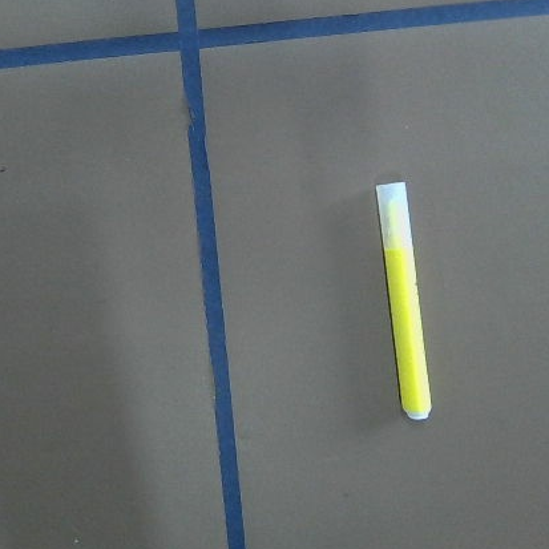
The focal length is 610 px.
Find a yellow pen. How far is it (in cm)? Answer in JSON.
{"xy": [391, 194], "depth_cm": 33.9}
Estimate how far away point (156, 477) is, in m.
0.356
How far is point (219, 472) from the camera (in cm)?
35.6
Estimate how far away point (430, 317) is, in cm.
35.0
